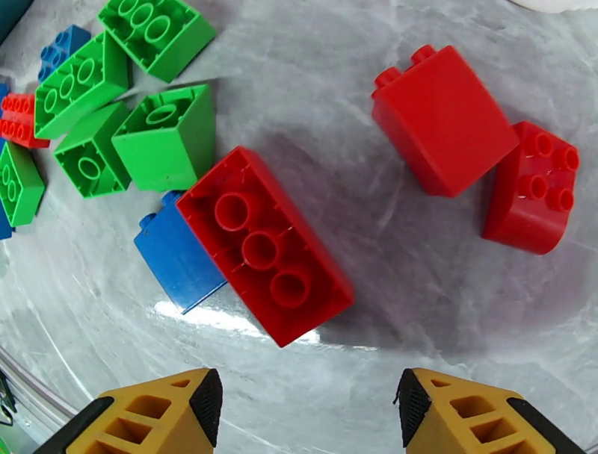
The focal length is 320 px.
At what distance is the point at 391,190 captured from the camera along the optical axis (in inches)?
4.57

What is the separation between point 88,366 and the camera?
15.3 centimetres

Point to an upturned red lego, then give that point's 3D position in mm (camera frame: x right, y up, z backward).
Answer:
(266, 243), at (-13, -5, -106)

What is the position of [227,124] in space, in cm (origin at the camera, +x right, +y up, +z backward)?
(-3.2, 4.3, -12.1)

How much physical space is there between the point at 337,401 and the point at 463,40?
0.561 feet

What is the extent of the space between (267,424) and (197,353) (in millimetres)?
51

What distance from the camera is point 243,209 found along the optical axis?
0.107 meters

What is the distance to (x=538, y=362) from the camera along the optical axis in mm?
114

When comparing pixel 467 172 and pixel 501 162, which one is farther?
pixel 501 162

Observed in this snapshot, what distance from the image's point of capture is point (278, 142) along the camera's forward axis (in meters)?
0.120

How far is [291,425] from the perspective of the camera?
0.135 metres

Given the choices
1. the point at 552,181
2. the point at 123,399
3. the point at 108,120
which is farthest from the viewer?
the point at 108,120

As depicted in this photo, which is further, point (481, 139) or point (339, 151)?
point (339, 151)

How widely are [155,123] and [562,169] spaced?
6.08 inches

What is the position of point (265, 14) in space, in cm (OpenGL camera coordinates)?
(-1.8, 9.4, -11.3)

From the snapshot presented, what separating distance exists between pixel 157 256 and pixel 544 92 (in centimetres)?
18.4

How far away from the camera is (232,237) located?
109 mm

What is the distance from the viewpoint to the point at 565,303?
4.30 inches

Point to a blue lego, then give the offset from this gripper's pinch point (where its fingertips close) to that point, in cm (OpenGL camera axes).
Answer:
[176,257], offset (-5.3, 3.8, -2.4)
